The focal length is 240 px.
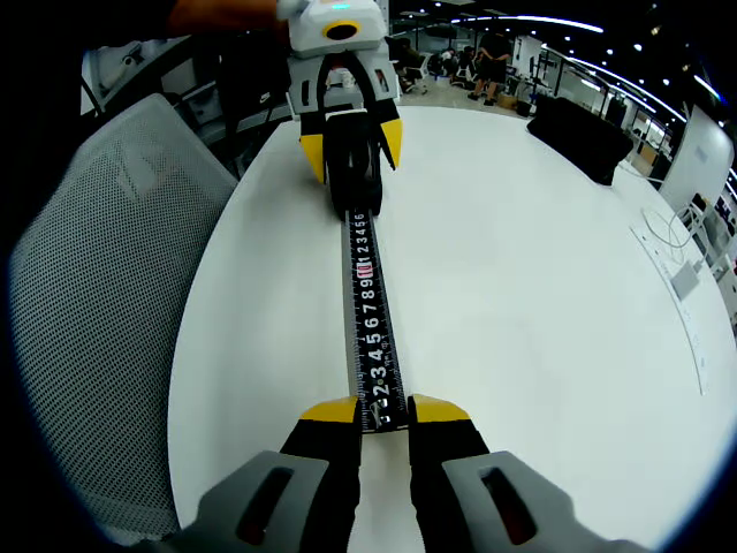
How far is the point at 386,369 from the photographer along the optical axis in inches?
5.09

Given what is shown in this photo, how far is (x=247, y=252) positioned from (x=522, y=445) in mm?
259

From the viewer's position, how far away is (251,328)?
0.156 m

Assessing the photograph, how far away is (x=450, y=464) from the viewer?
0.051 m

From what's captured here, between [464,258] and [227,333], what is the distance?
192 mm

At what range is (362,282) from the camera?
162mm

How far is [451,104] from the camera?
2.791 m

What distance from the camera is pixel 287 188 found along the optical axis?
0.258m

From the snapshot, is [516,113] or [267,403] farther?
[516,113]

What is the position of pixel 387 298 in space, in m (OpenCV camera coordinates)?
(0.006, 0.011, 0.167)

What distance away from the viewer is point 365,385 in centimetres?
12.3

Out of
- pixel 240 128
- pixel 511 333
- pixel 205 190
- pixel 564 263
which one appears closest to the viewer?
pixel 511 333

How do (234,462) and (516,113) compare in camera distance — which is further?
(516,113)

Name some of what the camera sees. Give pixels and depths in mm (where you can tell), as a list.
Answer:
- grey mesh chair (111, 298)
- case (350, 159): 173 mm

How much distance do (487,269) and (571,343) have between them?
0.303 ft

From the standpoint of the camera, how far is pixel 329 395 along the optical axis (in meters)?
0.130

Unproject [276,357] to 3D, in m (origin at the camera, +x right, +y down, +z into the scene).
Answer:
(-0.066, 0.048, 0.144)

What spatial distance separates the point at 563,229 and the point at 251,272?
1.037 ft
